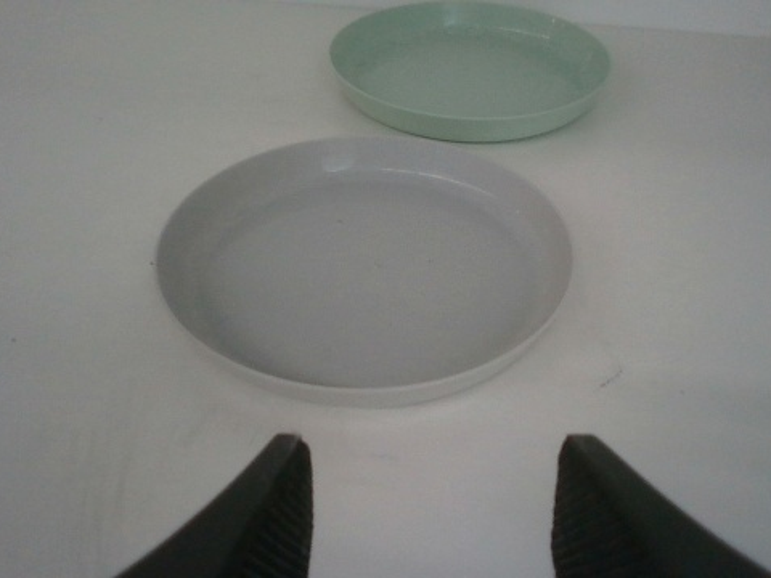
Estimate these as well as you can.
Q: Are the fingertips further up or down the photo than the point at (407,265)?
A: Down
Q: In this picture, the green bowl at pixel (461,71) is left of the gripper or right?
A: Right
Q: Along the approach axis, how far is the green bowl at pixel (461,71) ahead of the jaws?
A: 0.430 meters
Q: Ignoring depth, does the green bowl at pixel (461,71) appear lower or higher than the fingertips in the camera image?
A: Higher
